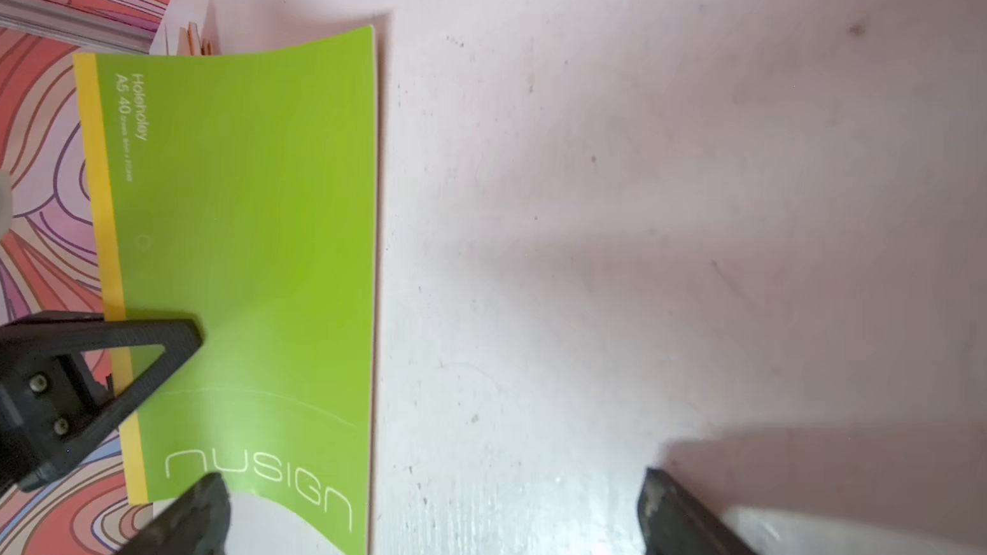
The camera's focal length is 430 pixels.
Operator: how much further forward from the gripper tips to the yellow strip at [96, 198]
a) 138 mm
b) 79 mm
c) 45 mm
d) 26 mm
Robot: a
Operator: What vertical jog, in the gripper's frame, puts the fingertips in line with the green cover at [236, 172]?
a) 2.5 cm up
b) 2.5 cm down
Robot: a
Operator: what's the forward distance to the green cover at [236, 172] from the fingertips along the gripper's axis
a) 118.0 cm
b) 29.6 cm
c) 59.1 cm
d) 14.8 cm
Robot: d
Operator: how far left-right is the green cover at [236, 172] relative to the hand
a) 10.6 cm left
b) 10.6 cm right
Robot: a
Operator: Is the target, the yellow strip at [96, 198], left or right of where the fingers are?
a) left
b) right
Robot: a
